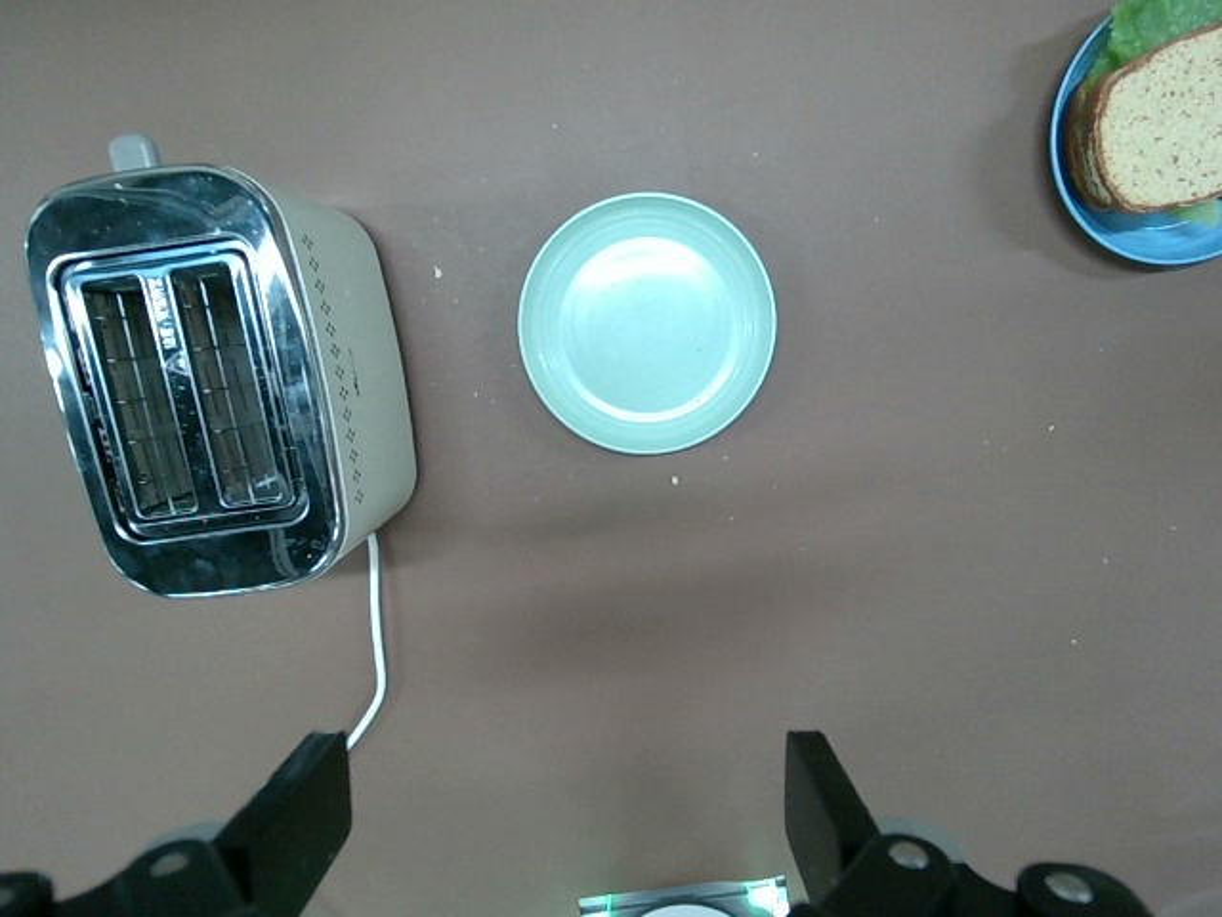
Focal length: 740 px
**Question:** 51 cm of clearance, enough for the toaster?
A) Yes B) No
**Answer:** A

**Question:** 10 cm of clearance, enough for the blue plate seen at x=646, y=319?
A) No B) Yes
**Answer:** A

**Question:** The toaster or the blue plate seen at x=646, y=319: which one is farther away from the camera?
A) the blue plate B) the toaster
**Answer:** A

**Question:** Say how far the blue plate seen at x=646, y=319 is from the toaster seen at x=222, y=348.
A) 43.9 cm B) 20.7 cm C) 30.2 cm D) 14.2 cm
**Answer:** C

